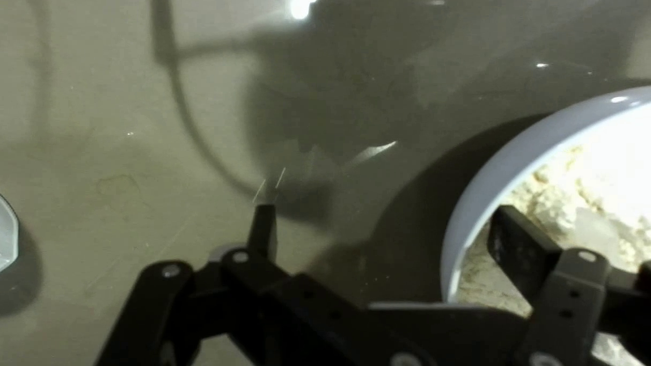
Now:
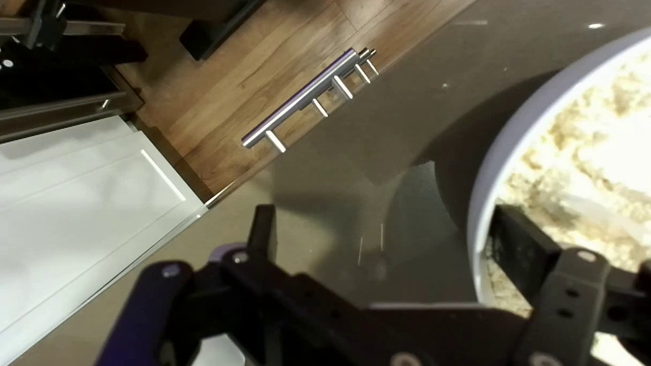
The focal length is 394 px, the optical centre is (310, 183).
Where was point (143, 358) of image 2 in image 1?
on the gripper
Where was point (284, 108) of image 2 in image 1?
out of view
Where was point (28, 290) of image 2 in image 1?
out of view
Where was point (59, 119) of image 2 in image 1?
out of view
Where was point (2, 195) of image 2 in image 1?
out of view
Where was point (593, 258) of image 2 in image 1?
on the gripper
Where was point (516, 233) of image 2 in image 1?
on the gripper
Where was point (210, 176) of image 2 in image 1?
hidden
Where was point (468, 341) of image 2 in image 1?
on the gripper
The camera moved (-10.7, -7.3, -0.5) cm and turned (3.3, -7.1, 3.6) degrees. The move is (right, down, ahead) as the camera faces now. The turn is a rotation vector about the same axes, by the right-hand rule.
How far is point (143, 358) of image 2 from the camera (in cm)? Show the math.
Match in image 1: it moves with the camera, so can't triangulate
Estimated depth ≈ 7.9 cm
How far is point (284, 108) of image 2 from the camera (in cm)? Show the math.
Match in image 1: out of view, so can't triangulate
Estimated depth ≈ 33.6 cm
